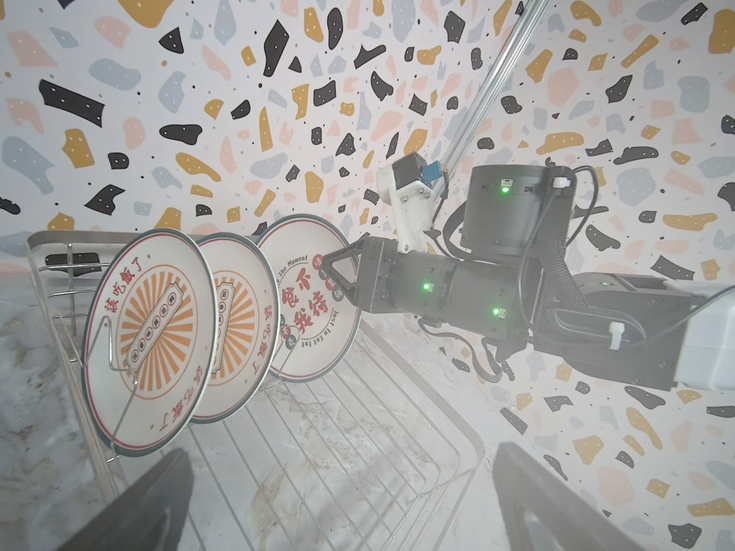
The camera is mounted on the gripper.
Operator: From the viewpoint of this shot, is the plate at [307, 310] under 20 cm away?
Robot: no
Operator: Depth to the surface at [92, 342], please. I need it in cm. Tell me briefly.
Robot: The depth is 27.5 cm.
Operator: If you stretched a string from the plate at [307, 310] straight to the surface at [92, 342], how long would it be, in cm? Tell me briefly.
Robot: They're about 22.4 cm apart.
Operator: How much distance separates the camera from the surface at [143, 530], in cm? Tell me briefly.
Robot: Around 6.4 cm.
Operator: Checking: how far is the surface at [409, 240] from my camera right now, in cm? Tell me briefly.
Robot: Depth: 31.5 cm.
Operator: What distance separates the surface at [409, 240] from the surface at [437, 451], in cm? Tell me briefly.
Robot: Somewhere around 31.6 cm.
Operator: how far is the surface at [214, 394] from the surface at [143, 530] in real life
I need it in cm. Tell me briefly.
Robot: My estimate is 24.8 cm.
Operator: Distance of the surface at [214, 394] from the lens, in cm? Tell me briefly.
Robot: Approximately 28.4 cm.
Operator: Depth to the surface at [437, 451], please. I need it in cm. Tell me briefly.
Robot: It's roughly 45.7 cm from the lens.
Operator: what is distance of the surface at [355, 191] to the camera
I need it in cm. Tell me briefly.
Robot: Around 66.1 cm.
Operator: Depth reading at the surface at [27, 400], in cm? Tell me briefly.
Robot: Maybe 25.1 cm.
